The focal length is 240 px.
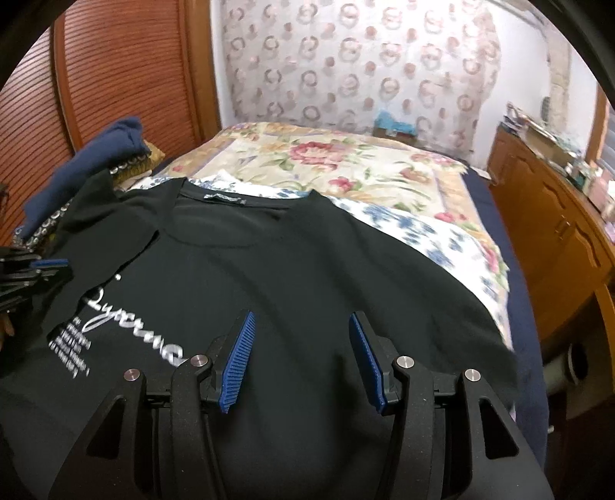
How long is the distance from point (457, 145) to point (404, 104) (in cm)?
53.0

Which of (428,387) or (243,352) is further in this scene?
(243,352)

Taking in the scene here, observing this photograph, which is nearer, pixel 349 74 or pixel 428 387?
pixel 428 387

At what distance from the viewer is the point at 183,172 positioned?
812mm

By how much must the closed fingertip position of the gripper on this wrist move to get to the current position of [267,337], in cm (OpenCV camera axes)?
(-2.2, 1.7, 1.7)

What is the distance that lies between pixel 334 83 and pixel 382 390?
6.501 ft

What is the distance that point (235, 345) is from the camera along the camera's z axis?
0.295 ft

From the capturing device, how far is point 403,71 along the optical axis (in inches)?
48.62

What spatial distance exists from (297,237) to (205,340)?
0.113 meters

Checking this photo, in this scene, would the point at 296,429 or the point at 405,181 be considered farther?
the point at 405,181

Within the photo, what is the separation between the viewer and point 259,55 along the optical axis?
1427 millimetres

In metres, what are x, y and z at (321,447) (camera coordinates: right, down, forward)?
(0.012, 0.104, 0.096)

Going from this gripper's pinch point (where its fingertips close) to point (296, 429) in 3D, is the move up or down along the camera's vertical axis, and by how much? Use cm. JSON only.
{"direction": "down", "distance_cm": 6.0}

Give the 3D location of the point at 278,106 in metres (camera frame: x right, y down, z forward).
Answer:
(-0.180, -1.257, 1.740)

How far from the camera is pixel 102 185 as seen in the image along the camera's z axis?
240 mm

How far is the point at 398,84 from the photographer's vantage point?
132.3 cm

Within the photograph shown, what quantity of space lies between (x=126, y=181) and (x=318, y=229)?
0.339 meters

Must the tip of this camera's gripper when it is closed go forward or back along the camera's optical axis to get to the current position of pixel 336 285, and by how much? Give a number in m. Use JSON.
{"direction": "forward", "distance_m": 0.040}

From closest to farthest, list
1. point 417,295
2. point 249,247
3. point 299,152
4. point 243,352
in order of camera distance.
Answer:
point 243,352, point 417,295, point 249,247, point 299,152

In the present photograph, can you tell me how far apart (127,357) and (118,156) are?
31.6 centimetres

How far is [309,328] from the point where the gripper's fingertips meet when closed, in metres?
0.024

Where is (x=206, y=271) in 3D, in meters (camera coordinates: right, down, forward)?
(-0.077, 0.014, 0.185)

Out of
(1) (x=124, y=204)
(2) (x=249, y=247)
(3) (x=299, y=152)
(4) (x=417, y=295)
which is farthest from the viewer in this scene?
(3) (x=299, y=152)

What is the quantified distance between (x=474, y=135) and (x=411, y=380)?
2.074 meters

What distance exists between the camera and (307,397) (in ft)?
0.388

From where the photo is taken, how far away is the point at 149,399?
0.195ft

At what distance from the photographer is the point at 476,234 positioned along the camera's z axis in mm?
619
